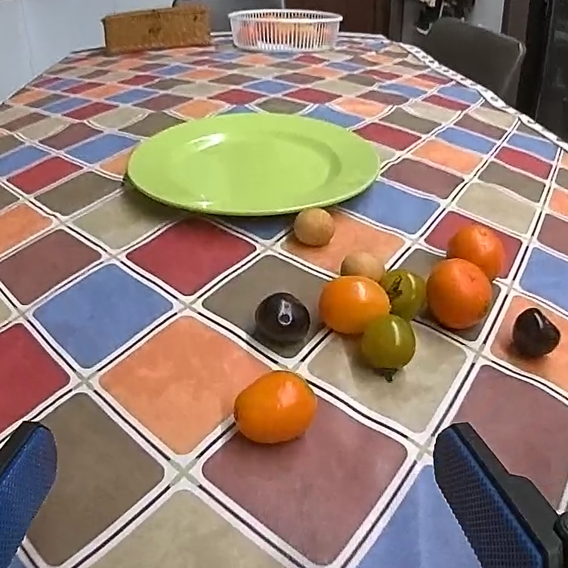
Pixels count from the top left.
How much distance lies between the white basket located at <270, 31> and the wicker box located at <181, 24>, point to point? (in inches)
About 8.5 in, straight-line.

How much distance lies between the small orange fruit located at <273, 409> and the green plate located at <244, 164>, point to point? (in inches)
About 11.1 in, straight-line.

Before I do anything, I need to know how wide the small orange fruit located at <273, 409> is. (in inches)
Best guess: 1.4 in.

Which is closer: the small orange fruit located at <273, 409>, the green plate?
The small orange fruit is closer.

